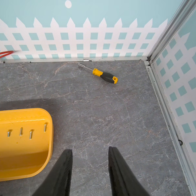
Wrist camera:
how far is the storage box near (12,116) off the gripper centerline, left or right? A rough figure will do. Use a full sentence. Relative to the jaws, the side-to-side position of the storage box near (12,116) is 26 centimeters to the left.
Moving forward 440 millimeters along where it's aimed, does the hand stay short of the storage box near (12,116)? no
